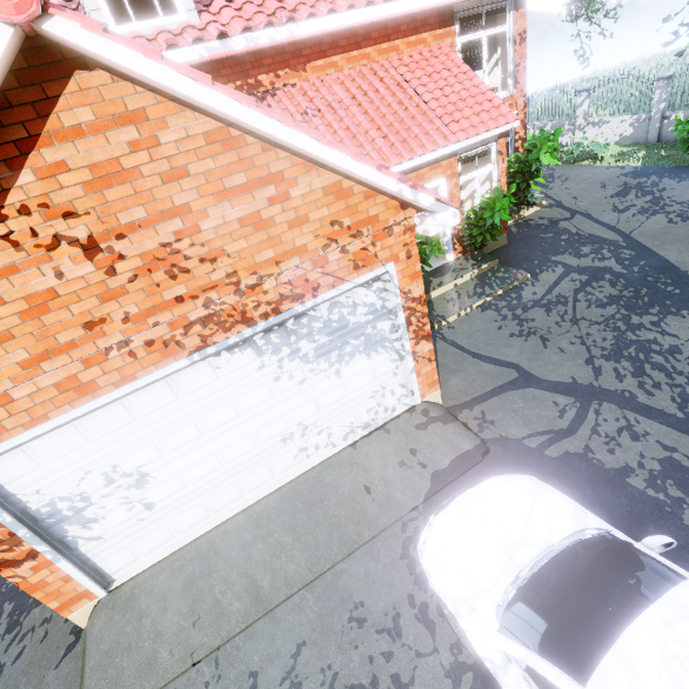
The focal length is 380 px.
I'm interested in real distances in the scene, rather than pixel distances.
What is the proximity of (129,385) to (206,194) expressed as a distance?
2134 millimetres

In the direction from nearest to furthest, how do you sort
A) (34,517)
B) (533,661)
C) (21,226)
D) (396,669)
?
(533,661) → (21,226) → (396,669) → (34,517)

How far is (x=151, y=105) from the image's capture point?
323 cm

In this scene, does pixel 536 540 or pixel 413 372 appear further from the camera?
pixel 413 372

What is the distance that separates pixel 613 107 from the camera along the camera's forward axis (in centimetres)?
2069

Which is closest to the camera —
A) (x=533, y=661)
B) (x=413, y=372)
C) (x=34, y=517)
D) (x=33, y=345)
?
(x=533, y=661)

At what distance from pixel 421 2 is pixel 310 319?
915cm

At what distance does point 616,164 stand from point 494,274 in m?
10.3

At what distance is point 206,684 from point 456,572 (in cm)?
303

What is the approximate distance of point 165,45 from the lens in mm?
7118

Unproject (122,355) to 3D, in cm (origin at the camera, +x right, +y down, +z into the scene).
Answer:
(-228, 11, 392)

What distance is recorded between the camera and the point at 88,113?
121 inches

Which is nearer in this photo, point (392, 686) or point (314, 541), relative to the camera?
point (392, 686)

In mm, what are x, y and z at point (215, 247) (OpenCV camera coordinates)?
(-1329, -1005, 3910)

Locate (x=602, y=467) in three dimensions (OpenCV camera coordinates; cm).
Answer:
(343, 163, 495)

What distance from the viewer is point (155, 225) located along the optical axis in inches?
141

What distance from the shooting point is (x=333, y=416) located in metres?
5.72

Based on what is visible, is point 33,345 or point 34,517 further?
point 34,517

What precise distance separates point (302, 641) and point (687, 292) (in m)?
9.09

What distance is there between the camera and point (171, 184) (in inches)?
138

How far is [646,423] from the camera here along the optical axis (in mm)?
5295

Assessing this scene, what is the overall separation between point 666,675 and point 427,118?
10.1m

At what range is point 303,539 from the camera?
5064 millimetres
